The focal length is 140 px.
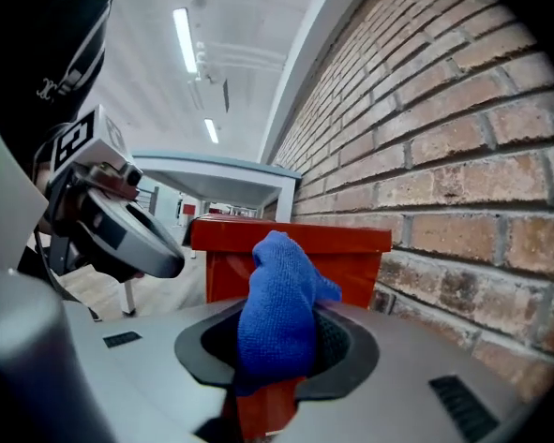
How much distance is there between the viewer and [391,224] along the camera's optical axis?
0.573ft

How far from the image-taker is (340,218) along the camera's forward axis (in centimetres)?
29.7

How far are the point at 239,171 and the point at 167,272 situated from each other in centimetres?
48.2

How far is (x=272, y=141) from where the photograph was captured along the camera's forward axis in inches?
55.05

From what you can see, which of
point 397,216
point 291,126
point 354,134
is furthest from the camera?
point 291,126

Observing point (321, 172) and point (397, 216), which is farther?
point (321, 172)

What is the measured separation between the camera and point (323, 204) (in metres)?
0.375

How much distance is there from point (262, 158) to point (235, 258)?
1964 millimetres

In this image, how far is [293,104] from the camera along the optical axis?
84.7 cm

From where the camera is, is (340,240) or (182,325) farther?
(340,240)

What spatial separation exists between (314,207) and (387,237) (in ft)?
1.013

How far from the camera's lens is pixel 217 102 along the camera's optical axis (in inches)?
86.61

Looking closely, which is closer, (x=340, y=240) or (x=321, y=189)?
(x=340, y=240)

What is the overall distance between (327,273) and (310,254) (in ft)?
0.092

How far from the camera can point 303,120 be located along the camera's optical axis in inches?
27.18

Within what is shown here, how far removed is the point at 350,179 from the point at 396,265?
199 mm

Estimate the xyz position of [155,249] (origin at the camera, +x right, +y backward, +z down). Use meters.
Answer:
(-0.091, -0.085, 0.020)

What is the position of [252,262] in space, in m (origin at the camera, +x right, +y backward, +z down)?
(-0.019, -0.105, 0.032)

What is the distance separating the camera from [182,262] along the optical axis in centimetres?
10.5

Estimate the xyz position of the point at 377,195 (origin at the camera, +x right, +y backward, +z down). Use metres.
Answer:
(0.168, -0.207, -0.045)

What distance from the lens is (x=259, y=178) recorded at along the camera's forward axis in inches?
20.86

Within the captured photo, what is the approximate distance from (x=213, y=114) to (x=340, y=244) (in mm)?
3773

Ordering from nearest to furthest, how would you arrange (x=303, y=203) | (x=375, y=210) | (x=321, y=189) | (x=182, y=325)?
(x=182, y=325)
(x=375, y=210)
(x=321, y=189)
(x=303, y=203)
